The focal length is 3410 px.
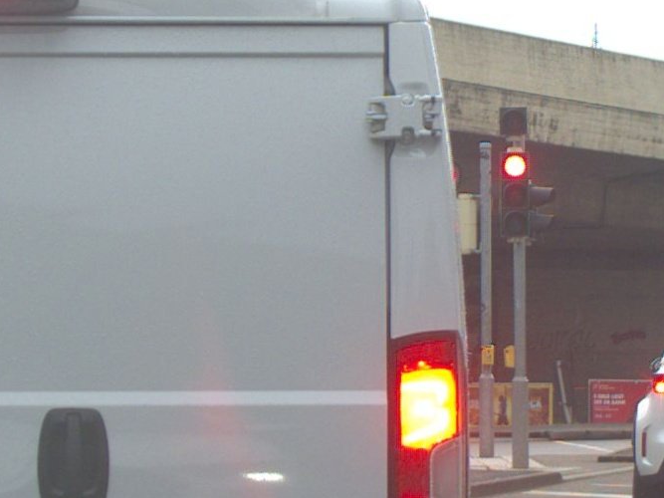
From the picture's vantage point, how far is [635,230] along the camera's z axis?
67815mm

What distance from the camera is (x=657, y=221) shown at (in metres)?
64.3

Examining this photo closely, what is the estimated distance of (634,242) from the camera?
7238 centimetres

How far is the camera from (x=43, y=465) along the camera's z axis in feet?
21.8

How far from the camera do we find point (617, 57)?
58273 millimetres

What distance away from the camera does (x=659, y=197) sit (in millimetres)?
64380

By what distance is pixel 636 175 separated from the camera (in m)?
63.6
